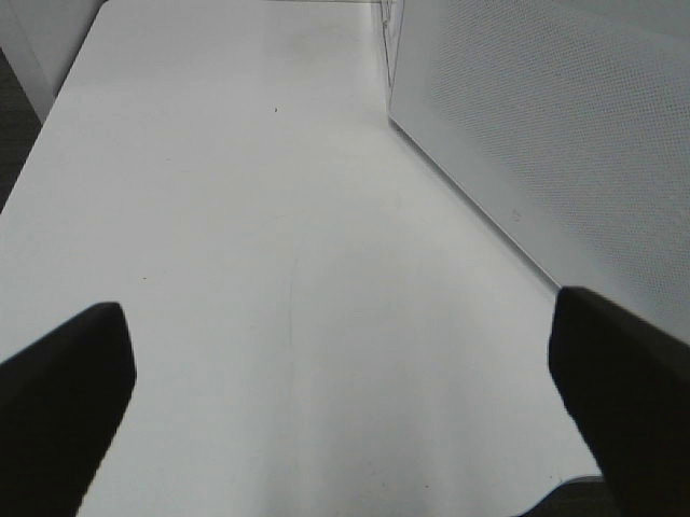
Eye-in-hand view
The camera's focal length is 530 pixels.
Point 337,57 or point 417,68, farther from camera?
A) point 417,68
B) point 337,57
B

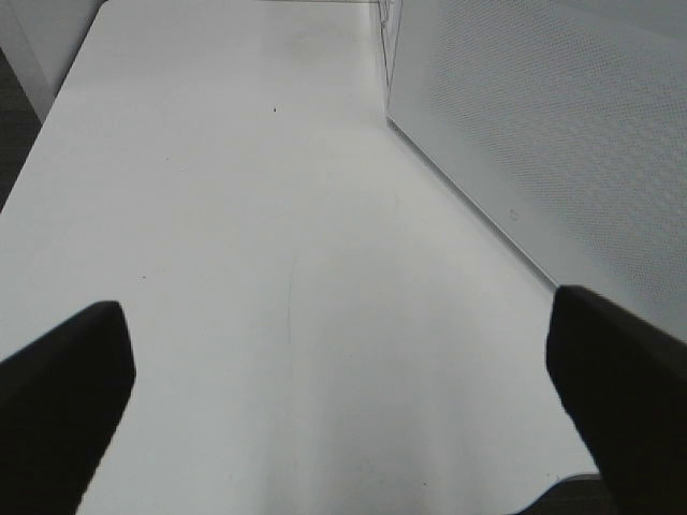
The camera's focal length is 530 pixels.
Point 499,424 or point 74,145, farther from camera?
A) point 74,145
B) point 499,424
A

